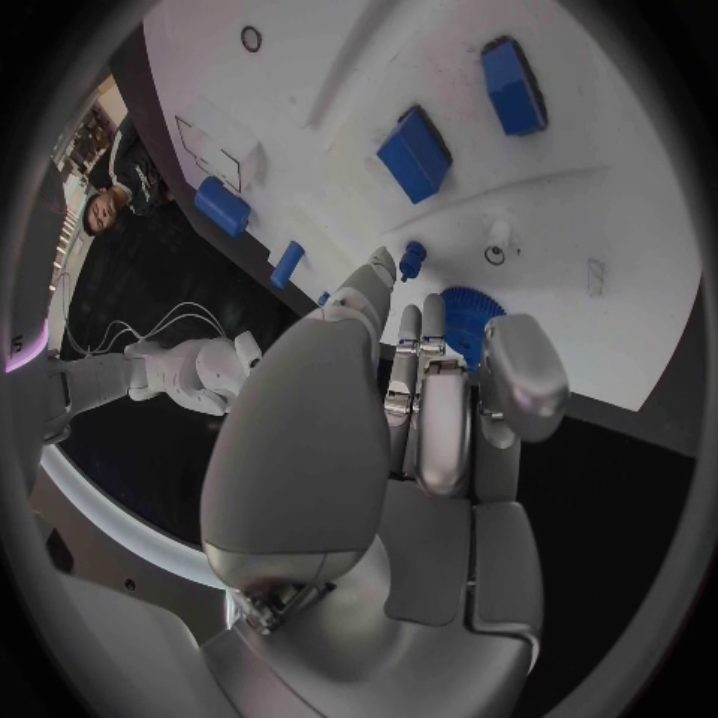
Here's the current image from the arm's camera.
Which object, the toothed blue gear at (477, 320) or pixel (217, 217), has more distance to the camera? pixel (217, 217)
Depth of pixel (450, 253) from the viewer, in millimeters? 103
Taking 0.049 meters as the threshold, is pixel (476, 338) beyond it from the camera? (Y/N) Y
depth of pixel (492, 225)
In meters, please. 0.072
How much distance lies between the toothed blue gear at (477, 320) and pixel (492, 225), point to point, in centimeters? 5.3
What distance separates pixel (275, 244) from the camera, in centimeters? 21.3
